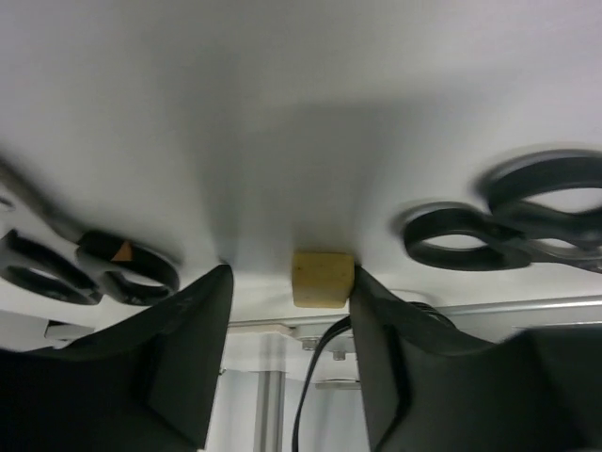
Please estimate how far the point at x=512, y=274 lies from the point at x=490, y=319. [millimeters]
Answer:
approx. 57 millimetres
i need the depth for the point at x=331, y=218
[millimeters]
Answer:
approx. 112 millimetres
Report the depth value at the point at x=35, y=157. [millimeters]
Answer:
approx. 87 millimetres
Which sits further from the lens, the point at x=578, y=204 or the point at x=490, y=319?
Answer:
the point at x=490, y=319
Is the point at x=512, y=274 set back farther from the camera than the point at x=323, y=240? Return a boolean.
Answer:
true
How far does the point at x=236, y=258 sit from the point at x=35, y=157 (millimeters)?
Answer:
approx. 75 millimetres
